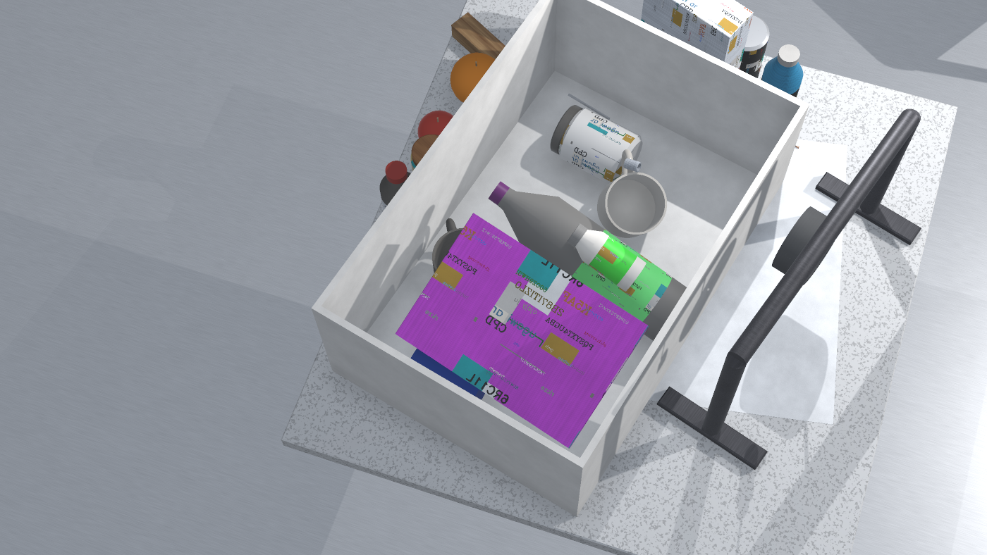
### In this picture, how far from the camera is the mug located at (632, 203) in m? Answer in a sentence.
I'd estimate 2.06 m.

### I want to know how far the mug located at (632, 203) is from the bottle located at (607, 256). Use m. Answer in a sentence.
The distance is about 0.20 m.

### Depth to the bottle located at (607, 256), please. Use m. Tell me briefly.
1.88 m or so.

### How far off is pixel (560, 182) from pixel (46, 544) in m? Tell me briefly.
Estimated: 1.17 m.

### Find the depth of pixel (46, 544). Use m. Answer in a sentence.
Pixel (46, 544) sits about 2.54 m away.

